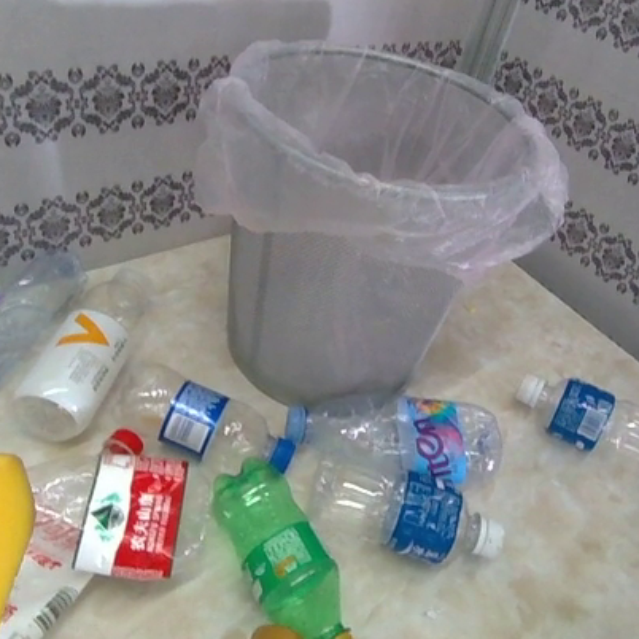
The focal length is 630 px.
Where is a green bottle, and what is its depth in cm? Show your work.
Location: (290, 568)
Opposite edges: (246, 574), (317, 539)
Size in the image = sqrt((317 - 246)^2 + (574 - 539)^2) = 79 px
True size: about 5.6 cm
Depth = focal length * true size / size in the image = 630 * 5.6 / 79 = 44.7 cm
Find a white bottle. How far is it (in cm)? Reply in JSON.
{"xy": [56, 401], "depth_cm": 49.7}
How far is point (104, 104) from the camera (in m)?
0.60
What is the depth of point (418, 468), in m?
0.54
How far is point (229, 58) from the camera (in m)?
0.66
